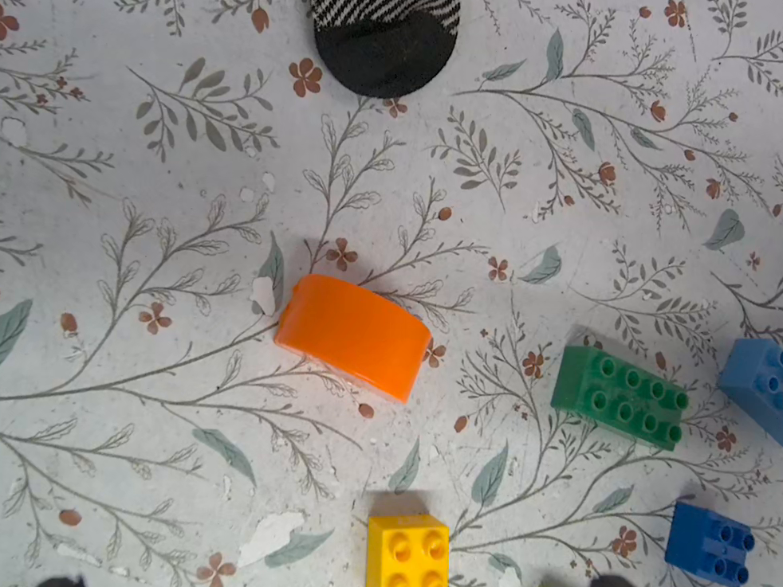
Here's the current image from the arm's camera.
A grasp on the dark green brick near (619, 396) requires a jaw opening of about 3.3 cm.
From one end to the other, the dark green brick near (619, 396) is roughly 7.0 cm.
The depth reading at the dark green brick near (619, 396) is 26.4 cm.
